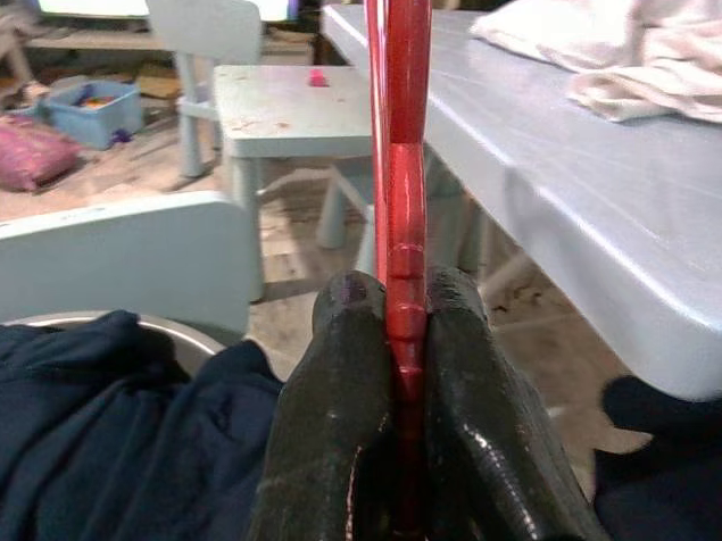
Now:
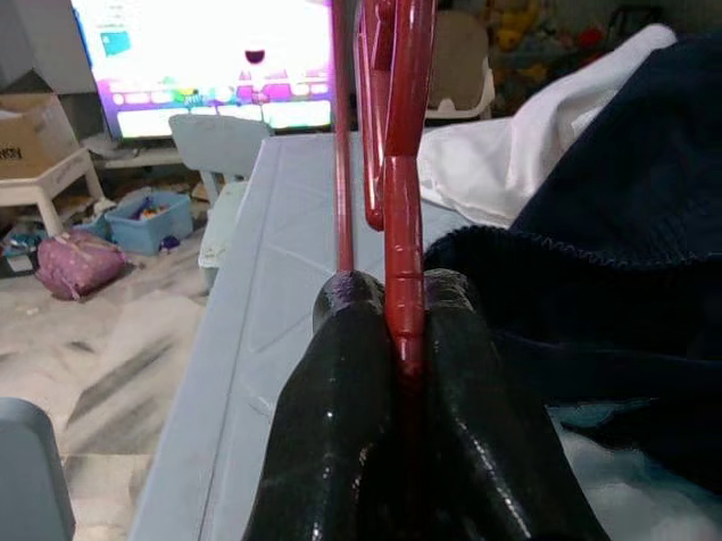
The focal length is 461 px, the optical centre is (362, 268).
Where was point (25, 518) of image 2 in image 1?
[232, 291]
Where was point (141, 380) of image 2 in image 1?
hidden
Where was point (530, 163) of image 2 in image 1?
[623, 18]
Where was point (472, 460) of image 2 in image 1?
on the gripper
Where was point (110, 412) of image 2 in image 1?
hidden
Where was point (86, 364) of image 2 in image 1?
hidden
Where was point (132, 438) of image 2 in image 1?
hidden
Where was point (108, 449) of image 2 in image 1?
hidden
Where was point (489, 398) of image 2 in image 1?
on the gripper
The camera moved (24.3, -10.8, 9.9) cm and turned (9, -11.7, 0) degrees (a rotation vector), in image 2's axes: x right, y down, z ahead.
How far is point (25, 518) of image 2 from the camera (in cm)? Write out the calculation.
Match in image 1: (232, 291)
Lens distortion: small
Corrected for the turn = (232, 291) rotated by (-9, 11.7, 0) degrees = (328, 363)
Shift in x = 328 − 25 = 303 px
Pixels from centre = 328 − 362 = -34 px
Depth = (focal length × move right − pixels from centre × move ahead) ÷ shift = (461 × 24.3 − (-34) × 9.9) ÷ 303 = (11202.3 − (-336.6)) ÷ 303 = 11538.9 ÷ 303 = 38.1 cm
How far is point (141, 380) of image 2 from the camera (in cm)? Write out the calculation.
Match in image 1: hidden, so can't triangulate
Depth ≈ 125.6 cm
